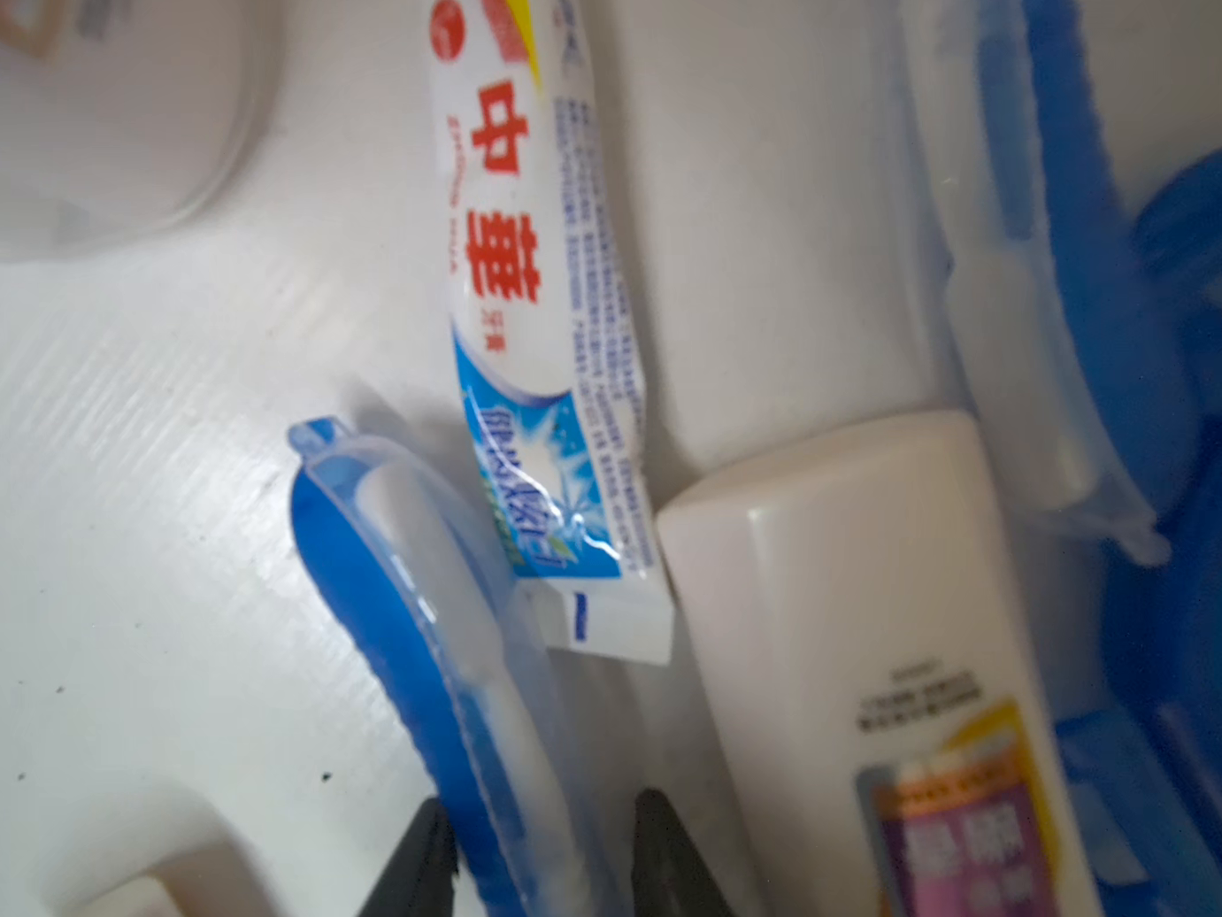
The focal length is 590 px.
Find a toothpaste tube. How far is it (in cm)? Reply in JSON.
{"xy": [541, 312], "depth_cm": 8.0}
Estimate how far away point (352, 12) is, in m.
0.086
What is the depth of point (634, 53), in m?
0.085
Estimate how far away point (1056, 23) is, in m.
0.077
